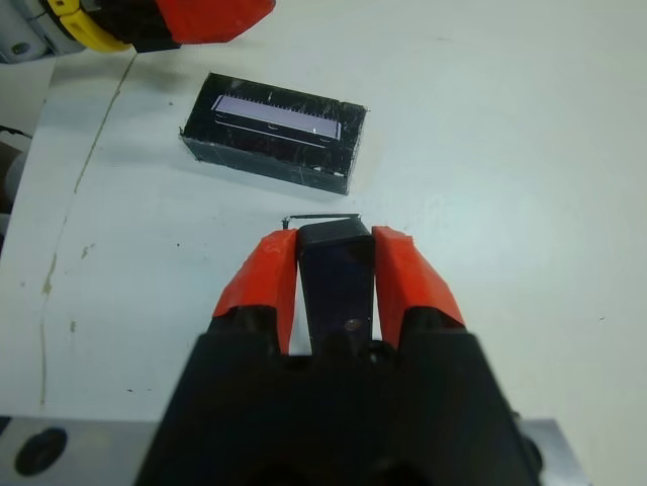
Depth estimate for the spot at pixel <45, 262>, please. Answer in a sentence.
The camera sees the spot at pixel <45, 262> at a depth of 19.5 centimeters.
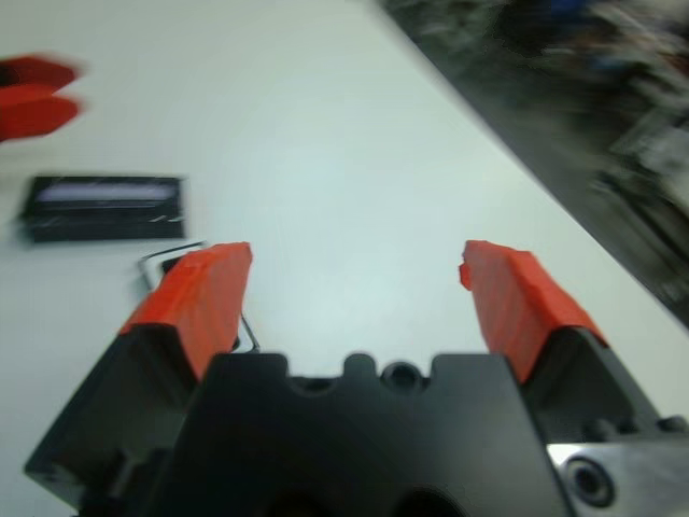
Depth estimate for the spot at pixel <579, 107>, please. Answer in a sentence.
The camera sees the spot at pixel <579, 107> at a depth of 267.3 centimeters.
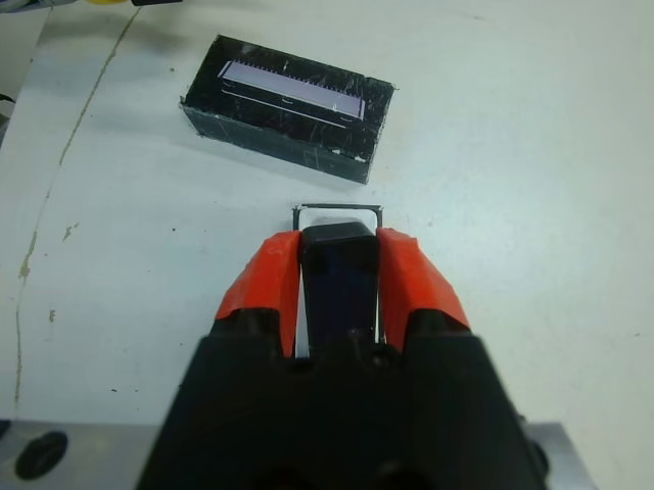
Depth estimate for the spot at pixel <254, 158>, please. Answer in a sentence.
The camera sees the spot at pixel <254, 158> at a depth of 19.1 centimeters.
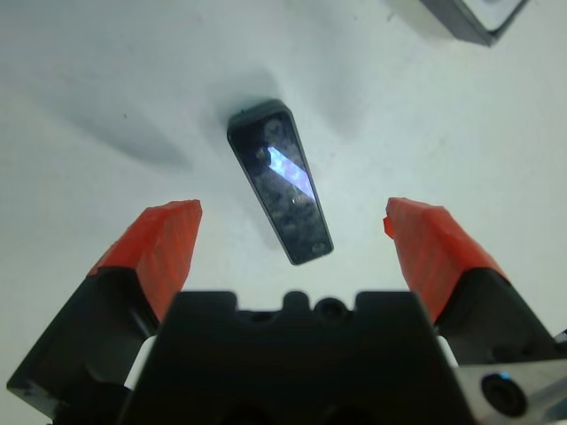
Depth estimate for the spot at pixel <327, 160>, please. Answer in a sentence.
The camera sees the spot at pixel <327, 160> at a depth of 14.0 centimeters.
